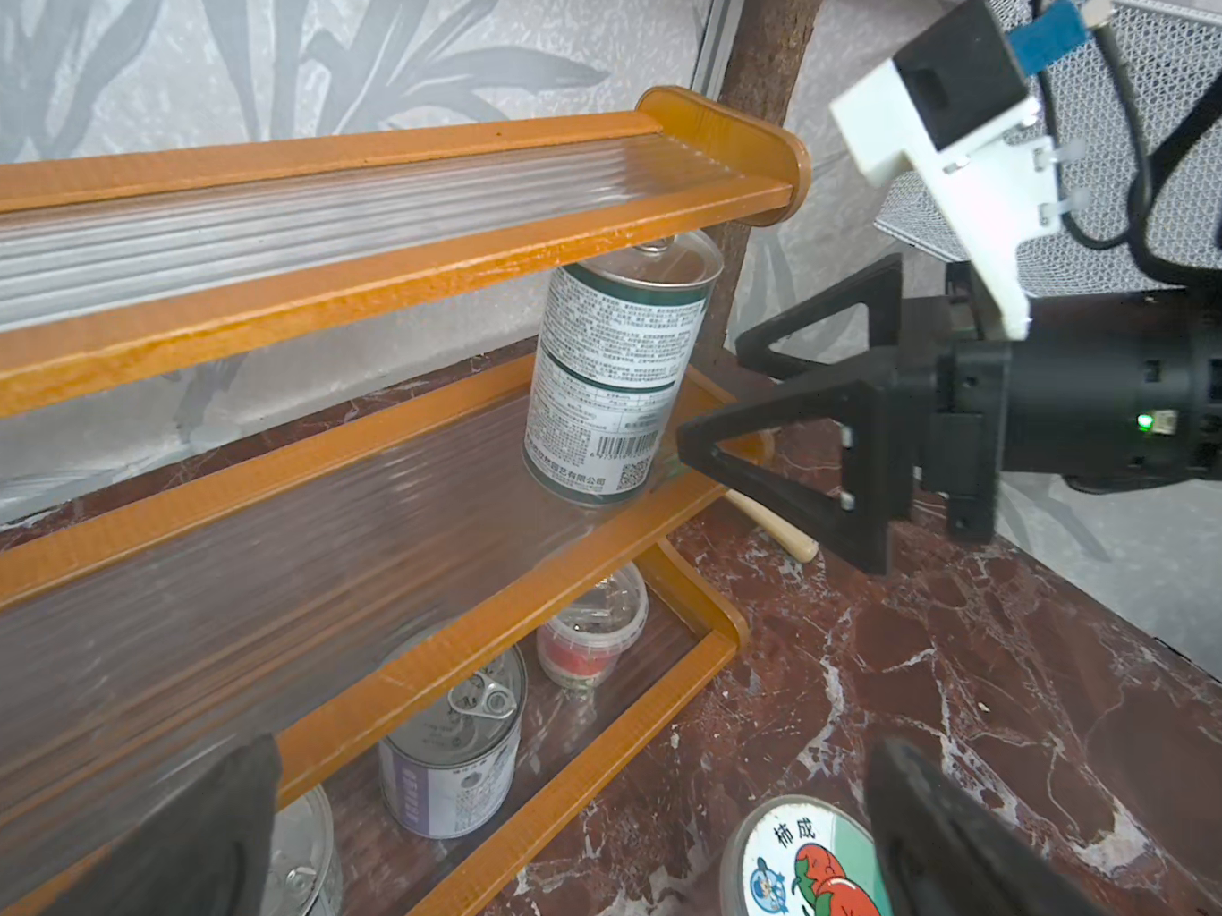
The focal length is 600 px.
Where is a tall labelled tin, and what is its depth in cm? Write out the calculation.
Pixel: (617, 367)
Edges: (539, 333), (682, 383)
Span in the image = √((682 - 539)² + (383 - 333)²) = 151 px
Actual span ≈ 6.8 cm
Depth = focal length · actual span / span in the image = 600 · 6.8 / 151 = 27.0 cm
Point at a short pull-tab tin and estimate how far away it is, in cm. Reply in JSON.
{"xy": [454, 765], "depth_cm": 26.6}
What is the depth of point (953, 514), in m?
0.19
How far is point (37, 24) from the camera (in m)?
0.34
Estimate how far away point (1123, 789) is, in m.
0.42
